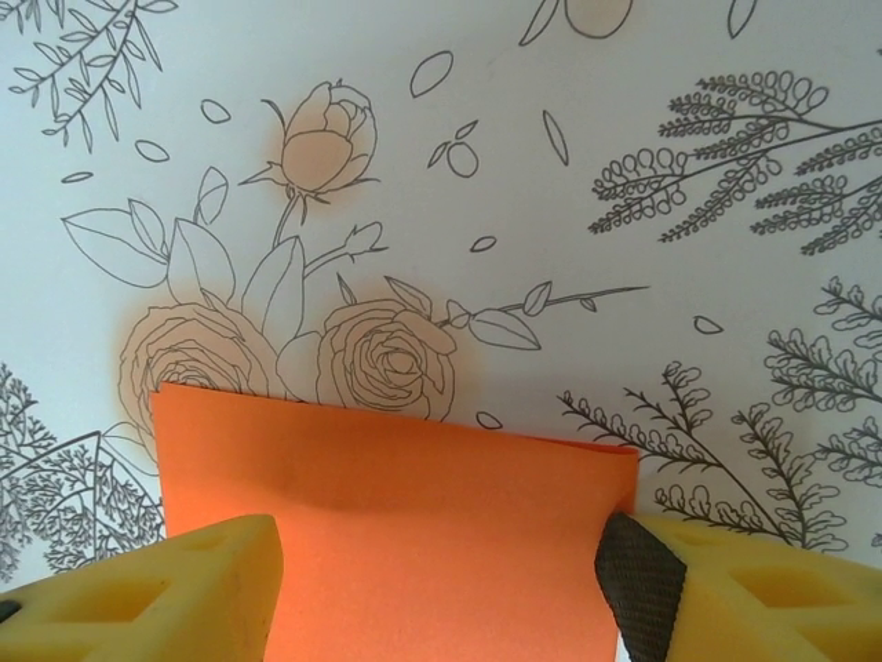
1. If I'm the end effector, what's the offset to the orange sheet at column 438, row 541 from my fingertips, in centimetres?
left: 0.2cm, down: 0.6cm, forward: 0.5cm
